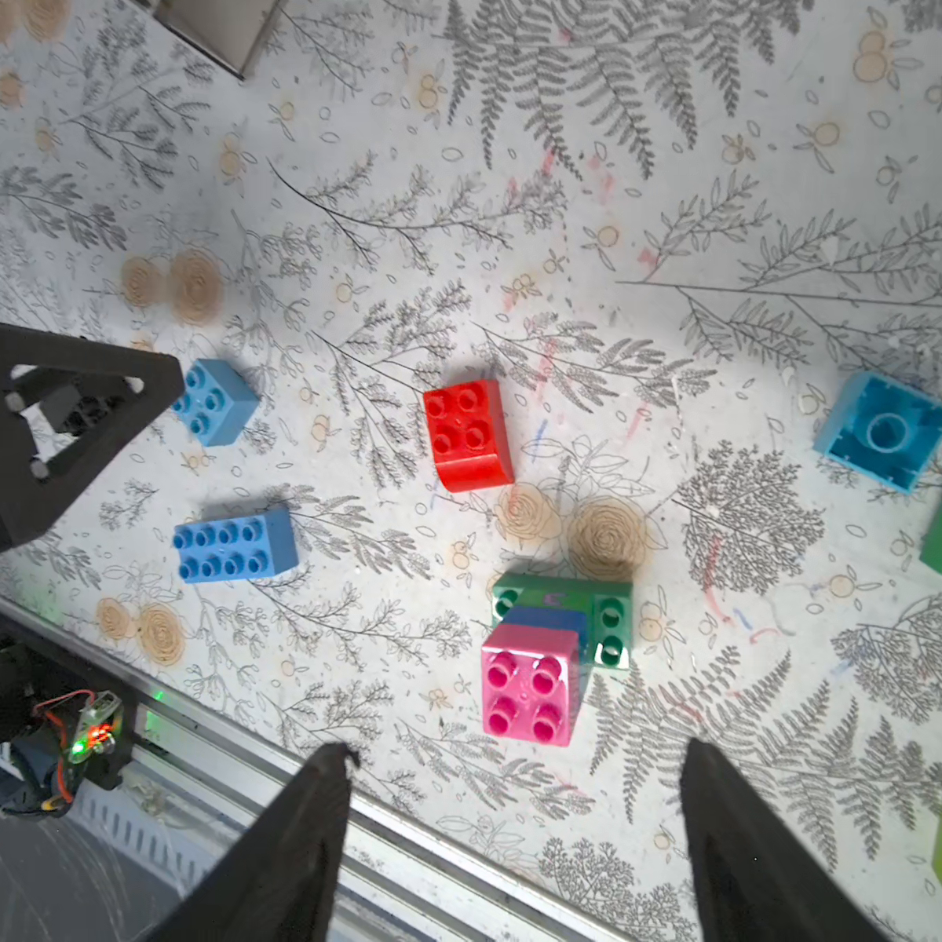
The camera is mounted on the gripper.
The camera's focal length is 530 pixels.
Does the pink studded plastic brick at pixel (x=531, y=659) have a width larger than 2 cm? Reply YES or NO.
YES
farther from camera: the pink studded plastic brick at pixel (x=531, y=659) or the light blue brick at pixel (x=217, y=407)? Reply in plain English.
Comparing the light blue brick at pixel (x=217, y=407) and the pink studded plastic brick at pixel (x=531, y=659), the more distant object is the light blue brick.
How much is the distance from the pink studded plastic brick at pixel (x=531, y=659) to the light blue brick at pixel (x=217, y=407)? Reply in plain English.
The direct distance between the pink studded plastic brick at pixel (x=531, y=659) and the light blue brick at pixel (x=217, y=407) works out to 8.1 in.
